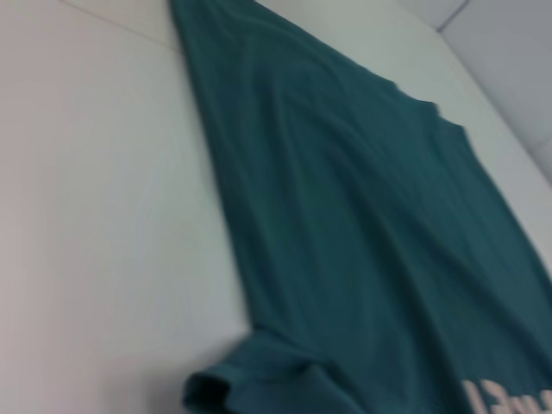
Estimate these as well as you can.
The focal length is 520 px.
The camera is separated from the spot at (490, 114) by 1.038 meters.
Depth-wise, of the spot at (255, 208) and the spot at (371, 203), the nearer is the spot at (255, 208).
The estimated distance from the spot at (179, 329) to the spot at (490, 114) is 0.951 meters.
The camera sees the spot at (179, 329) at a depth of 0.251 meters.
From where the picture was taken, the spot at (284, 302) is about 0.306 meters away.
